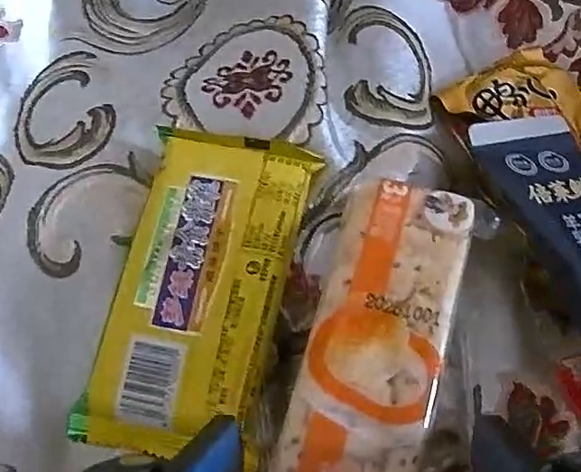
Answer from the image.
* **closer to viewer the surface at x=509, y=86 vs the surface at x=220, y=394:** The surface at x=220, y=394.
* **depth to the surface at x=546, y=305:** 0.220 m.
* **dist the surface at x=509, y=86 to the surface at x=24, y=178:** 0.193 m.
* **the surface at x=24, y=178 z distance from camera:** 0.232 m.
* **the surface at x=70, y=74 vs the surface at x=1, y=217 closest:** The surface at x=1, y=217.
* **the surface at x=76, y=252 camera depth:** 0.221 m.
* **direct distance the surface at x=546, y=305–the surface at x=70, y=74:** 0.214 m.
